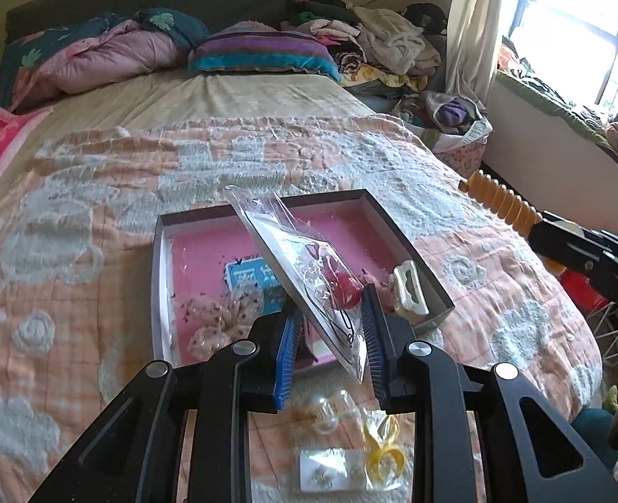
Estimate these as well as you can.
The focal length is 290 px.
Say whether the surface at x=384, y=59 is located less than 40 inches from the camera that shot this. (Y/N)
N
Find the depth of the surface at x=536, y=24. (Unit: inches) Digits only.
45.7
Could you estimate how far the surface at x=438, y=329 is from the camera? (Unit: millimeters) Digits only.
311
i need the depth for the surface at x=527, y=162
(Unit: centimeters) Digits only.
127.6
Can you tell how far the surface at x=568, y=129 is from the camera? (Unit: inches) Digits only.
37.8
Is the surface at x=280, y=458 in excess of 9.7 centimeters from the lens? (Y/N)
Y
